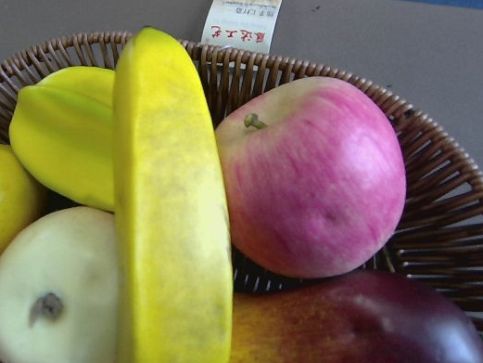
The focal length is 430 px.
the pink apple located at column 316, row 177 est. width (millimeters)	66
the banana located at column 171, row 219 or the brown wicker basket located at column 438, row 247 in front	banana
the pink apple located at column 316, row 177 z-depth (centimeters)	14.9
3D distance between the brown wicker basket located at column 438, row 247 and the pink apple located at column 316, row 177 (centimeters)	8.7
